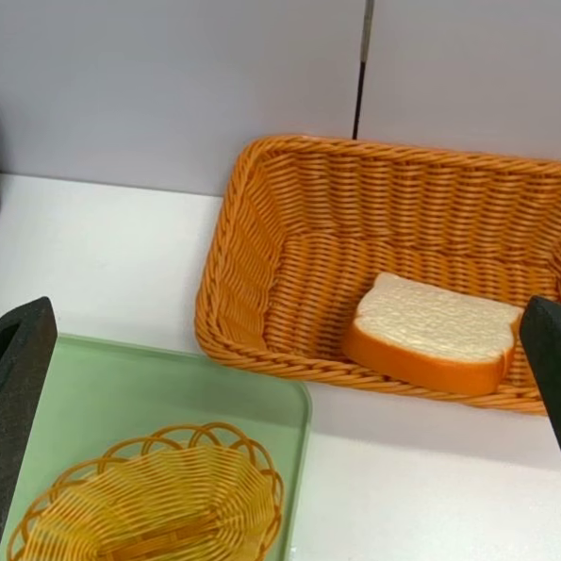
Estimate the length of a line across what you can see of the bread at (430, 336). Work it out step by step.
True size ≈ 10.0 cm
Opposite edges: (353, 316), (513, 358)
Size in pixels = √((513 − 353)² + (358 − 316)²) = 165 px
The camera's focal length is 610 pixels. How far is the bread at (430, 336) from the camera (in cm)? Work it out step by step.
Depth = focal length × true size / size in pixels = 610 × 10.0 / 165 = 37.0 cm
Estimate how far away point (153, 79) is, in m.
0.458
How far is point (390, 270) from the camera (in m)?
0.509
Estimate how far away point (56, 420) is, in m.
0.481
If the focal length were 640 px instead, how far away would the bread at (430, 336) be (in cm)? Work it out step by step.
Depth = focal length × true size / size in pixels = 640 × 10.0 / 165 = 38.8 cm
